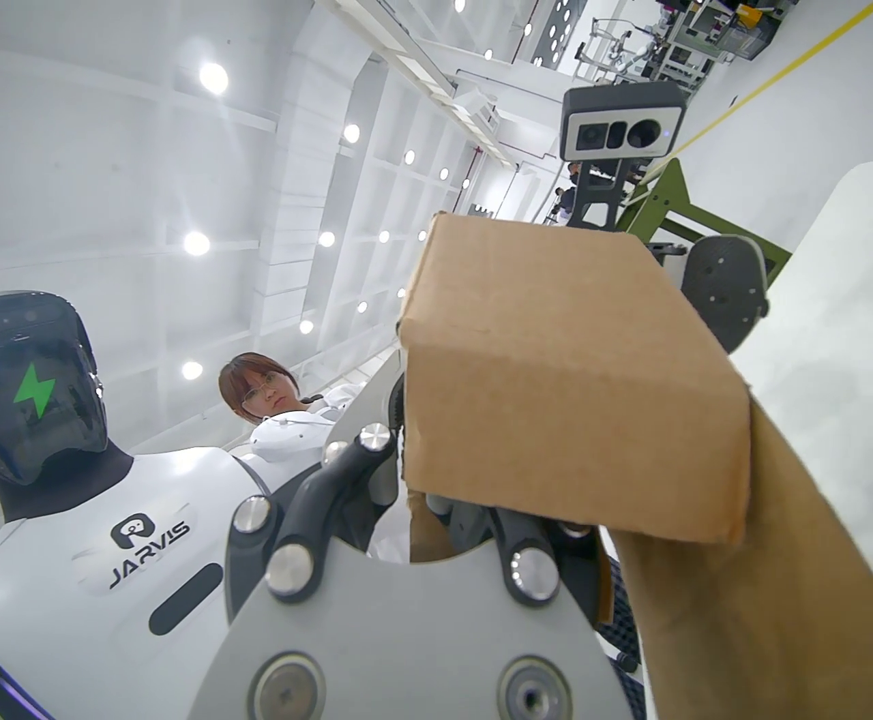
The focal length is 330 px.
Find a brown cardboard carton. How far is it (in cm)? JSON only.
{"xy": [568, 386], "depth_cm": 6.2}
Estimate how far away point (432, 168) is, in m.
5.533
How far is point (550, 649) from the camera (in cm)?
4.8
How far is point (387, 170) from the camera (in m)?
4.740
